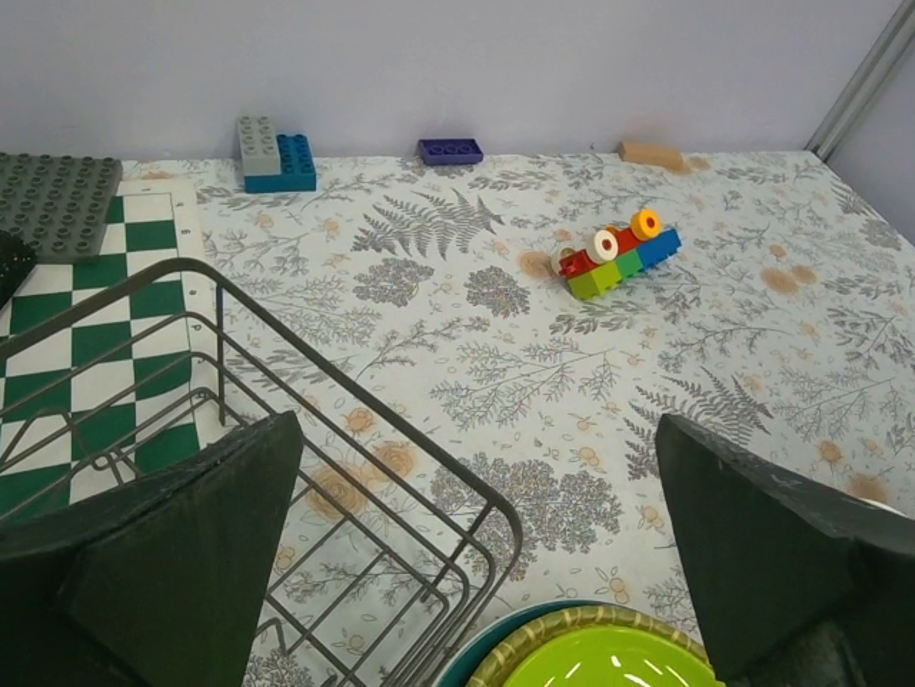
1. If the photo were flipped vertically, which side would the lime-green plate at column 606, row 654 be on, left or right?
A: right
B: left
A
2. To hold on to the part of the lime-green plate at column 606, row 654 with a single half-width crop, which side should I cut away, right or left?
A: right
B: left
B
